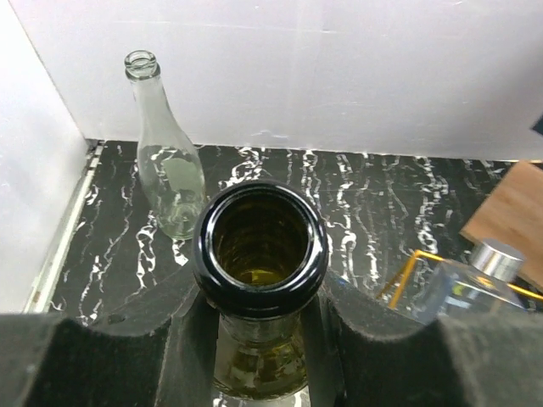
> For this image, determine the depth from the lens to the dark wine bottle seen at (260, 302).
Around 8.2 cm.
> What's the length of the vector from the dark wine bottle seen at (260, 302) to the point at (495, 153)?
Around 74.7 cm.
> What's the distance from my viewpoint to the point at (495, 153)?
Around 68.8 cm.
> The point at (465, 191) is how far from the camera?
Around 65.1 cm.
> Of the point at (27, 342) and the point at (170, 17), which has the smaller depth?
The point at (27, 342).
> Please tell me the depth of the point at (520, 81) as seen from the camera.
Around 56.1 cm.
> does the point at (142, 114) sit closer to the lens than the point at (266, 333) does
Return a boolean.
False
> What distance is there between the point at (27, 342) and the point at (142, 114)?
Around 38.1 cm.
